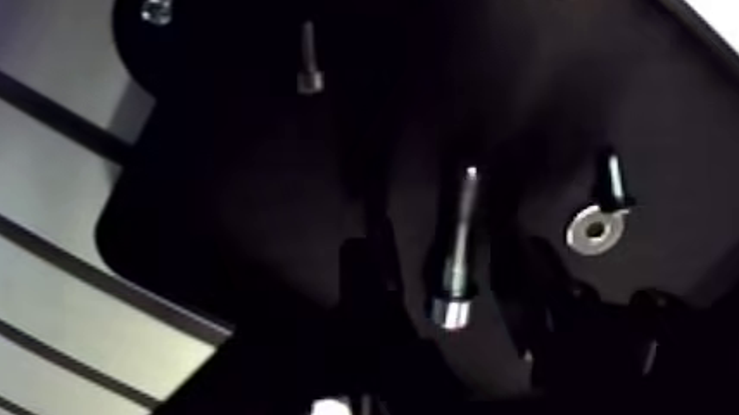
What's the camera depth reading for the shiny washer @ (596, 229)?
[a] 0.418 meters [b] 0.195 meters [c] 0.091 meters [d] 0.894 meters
[b]
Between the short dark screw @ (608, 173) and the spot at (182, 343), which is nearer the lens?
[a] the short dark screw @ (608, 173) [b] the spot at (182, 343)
[a]
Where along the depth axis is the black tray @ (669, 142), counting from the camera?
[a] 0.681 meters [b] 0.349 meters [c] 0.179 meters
[c]
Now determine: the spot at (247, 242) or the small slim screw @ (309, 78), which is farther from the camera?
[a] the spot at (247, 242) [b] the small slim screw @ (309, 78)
[a]
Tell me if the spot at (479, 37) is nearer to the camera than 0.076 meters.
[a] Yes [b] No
[b]
